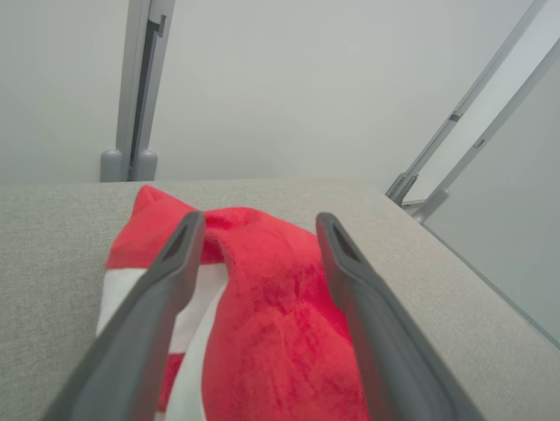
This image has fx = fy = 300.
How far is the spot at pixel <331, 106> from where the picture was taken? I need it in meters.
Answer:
0.780m.
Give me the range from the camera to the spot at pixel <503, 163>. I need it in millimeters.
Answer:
The spot at pixel <503, 163> sits about 1072mm away.
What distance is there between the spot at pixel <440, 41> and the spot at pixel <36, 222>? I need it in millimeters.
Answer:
Around 996mm.
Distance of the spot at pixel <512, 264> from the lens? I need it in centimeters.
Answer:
Maybe 109.2cm.
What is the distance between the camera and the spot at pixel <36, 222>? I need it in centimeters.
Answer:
The depth is 25.6cm.
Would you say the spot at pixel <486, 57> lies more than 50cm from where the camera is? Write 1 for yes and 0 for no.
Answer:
1
